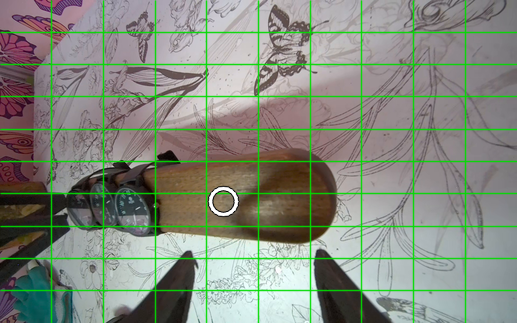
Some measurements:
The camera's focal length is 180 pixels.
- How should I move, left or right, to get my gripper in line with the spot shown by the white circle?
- Left
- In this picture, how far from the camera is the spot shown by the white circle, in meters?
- 0.114 m
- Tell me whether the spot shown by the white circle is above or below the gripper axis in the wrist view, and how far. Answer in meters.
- Up 0.015 m
